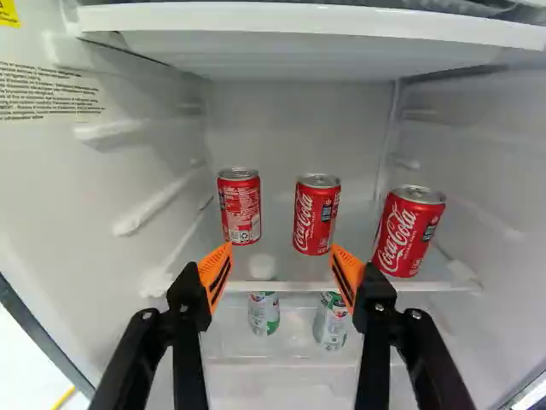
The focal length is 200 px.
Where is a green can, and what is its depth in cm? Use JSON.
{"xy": [264, 312], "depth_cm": 33.5}
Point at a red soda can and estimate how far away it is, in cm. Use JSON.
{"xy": [237, 183], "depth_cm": 25.6}
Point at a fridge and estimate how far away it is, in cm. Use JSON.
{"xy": [130, 100], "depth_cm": 20.2}
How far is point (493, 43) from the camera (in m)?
0.137
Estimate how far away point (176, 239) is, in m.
0.298
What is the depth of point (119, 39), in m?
0.162
